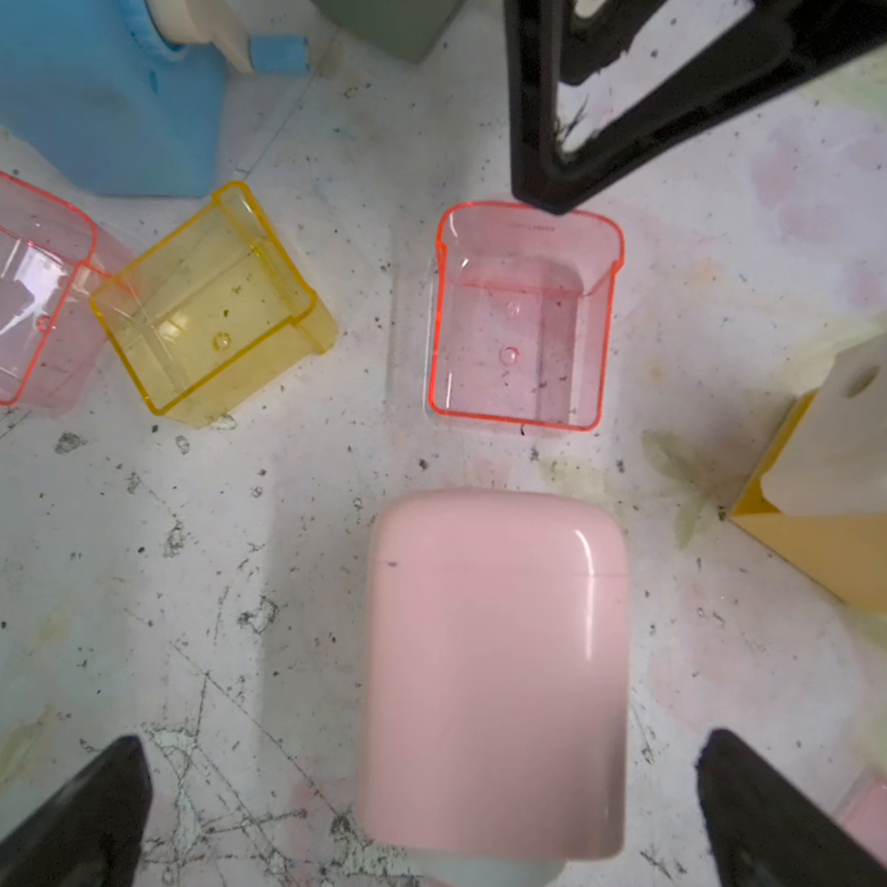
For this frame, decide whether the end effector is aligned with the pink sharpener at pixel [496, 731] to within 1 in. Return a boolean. true
